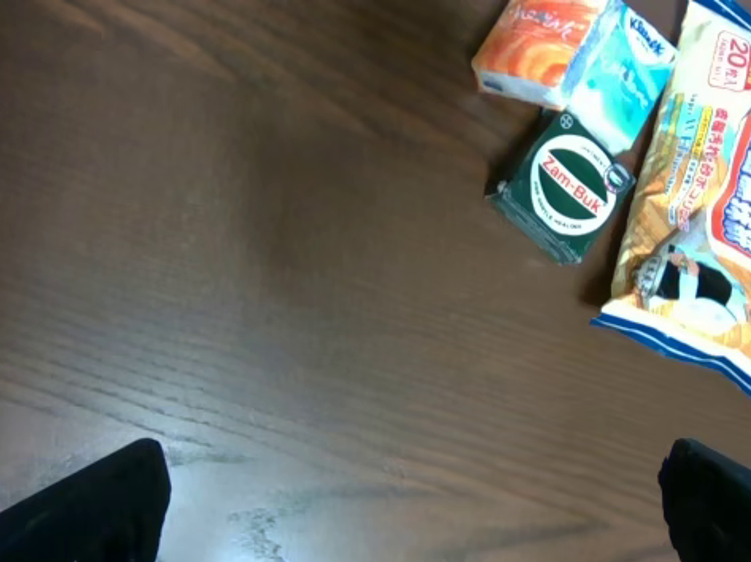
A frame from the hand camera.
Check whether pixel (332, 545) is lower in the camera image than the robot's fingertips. Yes.
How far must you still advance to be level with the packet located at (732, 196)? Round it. 22 cm forward.
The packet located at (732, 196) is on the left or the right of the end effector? That's right.
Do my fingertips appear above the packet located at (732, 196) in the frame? No.
